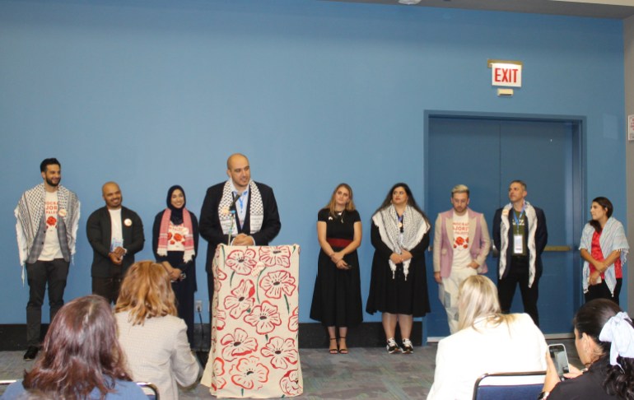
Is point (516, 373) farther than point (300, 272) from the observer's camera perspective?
No

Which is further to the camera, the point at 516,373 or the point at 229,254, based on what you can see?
the point at 229,254

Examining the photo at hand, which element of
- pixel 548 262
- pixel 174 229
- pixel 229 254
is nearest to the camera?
pixel 229 254

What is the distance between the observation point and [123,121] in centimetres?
584

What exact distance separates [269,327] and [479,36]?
3.94 m

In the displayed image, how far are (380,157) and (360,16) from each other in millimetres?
1408

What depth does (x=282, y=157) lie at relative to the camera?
6070 mm

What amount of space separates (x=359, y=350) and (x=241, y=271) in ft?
7.17

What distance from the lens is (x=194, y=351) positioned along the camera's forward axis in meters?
5.66

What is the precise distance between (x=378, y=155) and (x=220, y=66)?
1763 millimetres

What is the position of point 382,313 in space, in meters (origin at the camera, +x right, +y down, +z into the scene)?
(0.63, 1.09, 6.01)

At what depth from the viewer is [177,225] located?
5.47 m

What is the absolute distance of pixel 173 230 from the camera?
5.45 meters

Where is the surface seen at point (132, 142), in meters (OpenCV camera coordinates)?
(-1.72, -0.53, 5.84)

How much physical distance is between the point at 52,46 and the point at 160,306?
3979 mm

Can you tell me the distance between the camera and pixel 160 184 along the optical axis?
588 cm

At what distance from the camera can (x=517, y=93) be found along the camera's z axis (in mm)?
6480

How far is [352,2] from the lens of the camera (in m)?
6.18

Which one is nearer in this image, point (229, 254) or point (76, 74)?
point (229, 254)

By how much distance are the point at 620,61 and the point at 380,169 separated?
9.52 ft

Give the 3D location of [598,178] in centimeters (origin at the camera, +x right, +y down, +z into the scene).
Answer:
(296, -23, 660)

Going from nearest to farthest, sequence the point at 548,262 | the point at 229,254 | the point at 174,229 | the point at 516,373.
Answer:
the point at 516,373 → the point at 229,254 → the point at 174,229 → the point at 548,262

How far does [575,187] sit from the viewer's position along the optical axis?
669cm
